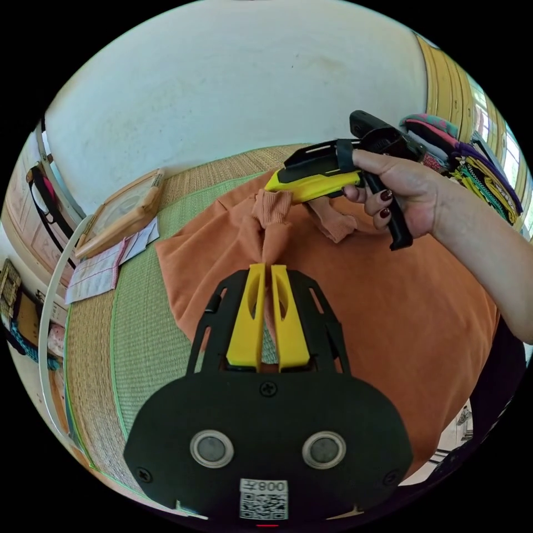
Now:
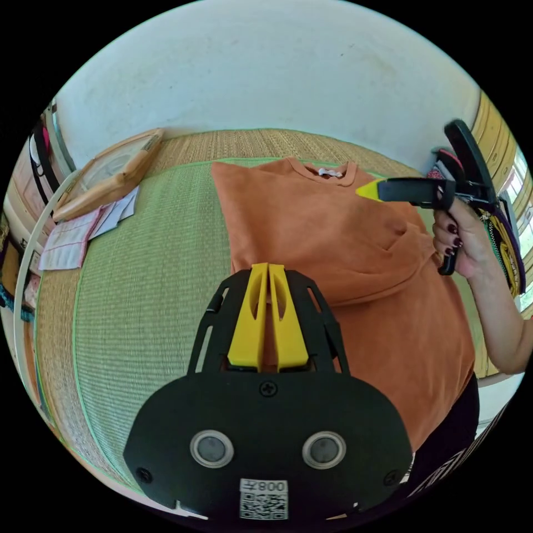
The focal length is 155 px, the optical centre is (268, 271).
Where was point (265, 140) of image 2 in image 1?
[252, 160]
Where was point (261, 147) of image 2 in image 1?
[251, 167]
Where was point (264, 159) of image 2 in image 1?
[256, 174]
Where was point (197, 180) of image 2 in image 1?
[207, 202]
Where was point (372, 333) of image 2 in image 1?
[383, 278]
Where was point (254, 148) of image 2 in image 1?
[245, 169]
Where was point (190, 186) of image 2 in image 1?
[203, 207]
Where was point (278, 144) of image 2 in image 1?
[264, 160]
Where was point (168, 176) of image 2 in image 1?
[181, 204]
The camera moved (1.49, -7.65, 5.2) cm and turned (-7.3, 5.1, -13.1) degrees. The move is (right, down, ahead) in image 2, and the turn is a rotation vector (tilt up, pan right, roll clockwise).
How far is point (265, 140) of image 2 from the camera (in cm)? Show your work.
In image 1: (252, 160)
Lens distortion: too large to triangulate
Depth by eye ~ 46.8 cm
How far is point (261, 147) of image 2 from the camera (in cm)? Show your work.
In image 1: (251, 167)
Lens distortion: too large to triangulate
Depth by eye ~ 43.7 cm
